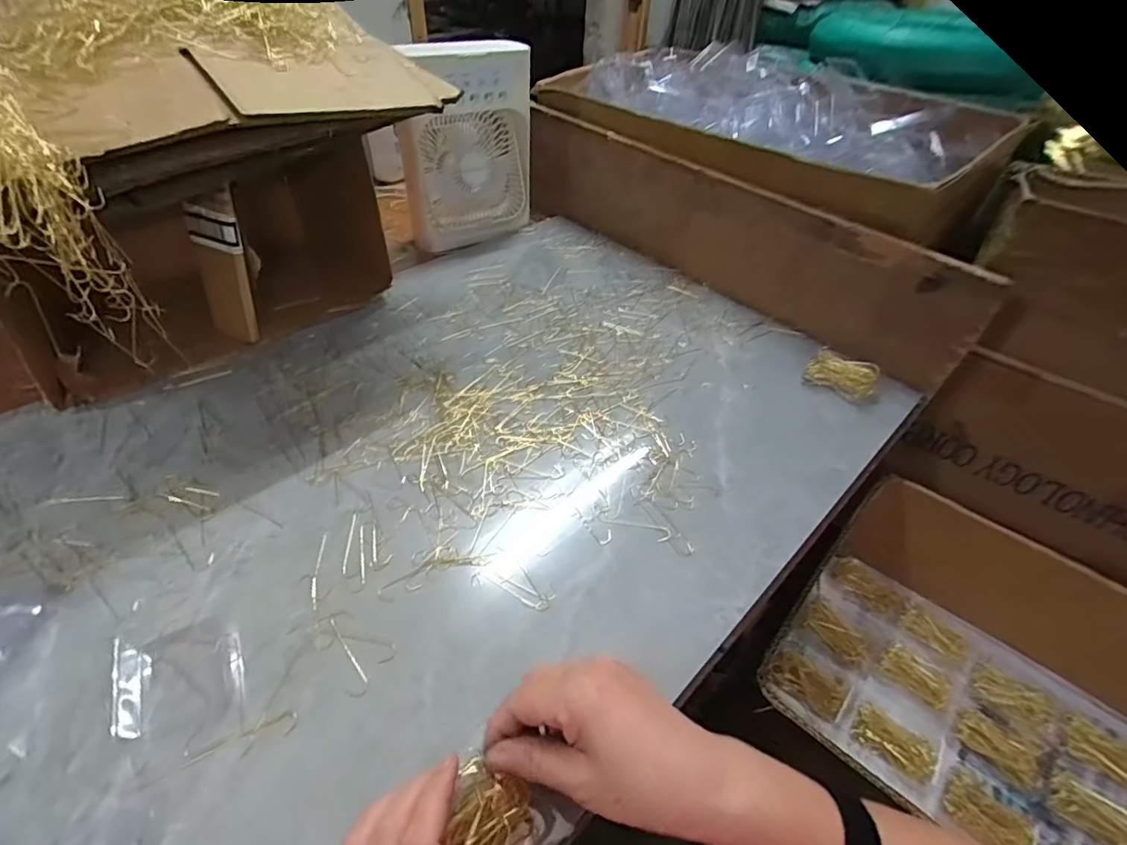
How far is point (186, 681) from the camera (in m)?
0.331
